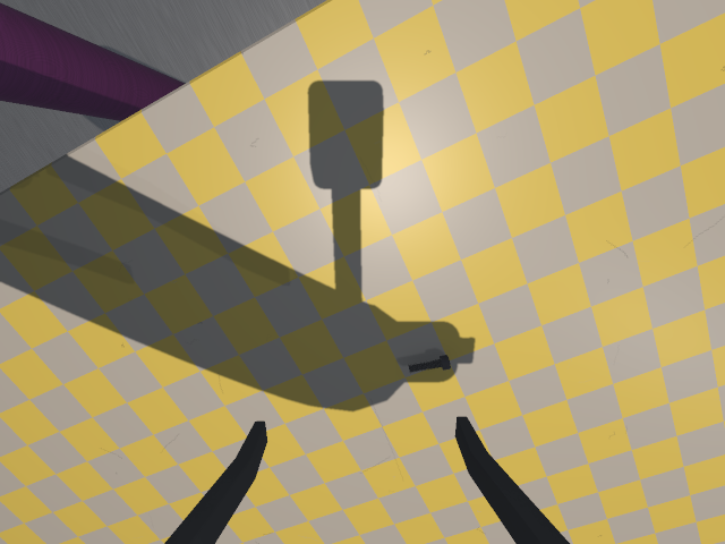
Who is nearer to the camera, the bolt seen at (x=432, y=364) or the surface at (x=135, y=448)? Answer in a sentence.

When the bolt seen at (x=432, y=364) and the surface at (x=135, y=448) are compared by distance to the camera, the closer is the bolt seen at (x=432, y=364).

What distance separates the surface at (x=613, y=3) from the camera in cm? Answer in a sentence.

Seen from the camera, the surface at (x=613, y=3) lies at a depth of 15.9 centimeters.

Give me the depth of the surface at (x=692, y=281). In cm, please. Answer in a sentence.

Seen from the camera, the surface at (x=692, y=281) lies at a depth of 20.1 centimeters.

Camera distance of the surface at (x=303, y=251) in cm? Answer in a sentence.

The surface at (x=303, y=251) appears at a camera distance of 20.0 centimeters.

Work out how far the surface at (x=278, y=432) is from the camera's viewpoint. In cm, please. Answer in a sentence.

The surface at (x=278, y=432) is at a depth of 24.3 centimeters.

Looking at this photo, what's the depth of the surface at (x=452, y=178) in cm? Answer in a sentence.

The camera sees the surface at (x=452, y=178) at a depth of 18.5 centimeters.

